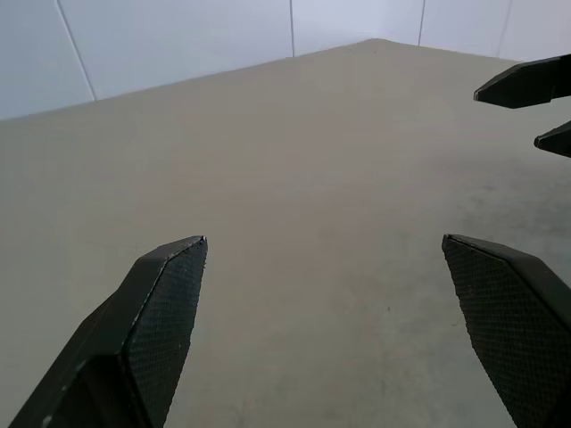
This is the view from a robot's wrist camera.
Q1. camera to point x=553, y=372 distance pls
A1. around 6.3 centimeters

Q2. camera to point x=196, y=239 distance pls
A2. around 9.8 centimeters

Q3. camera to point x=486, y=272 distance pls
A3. around 8.0 centimeters

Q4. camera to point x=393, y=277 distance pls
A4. around 21.6 centimeters

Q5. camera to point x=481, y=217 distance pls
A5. around 25.9 centimeters

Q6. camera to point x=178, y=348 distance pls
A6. around 7.9 centimeters

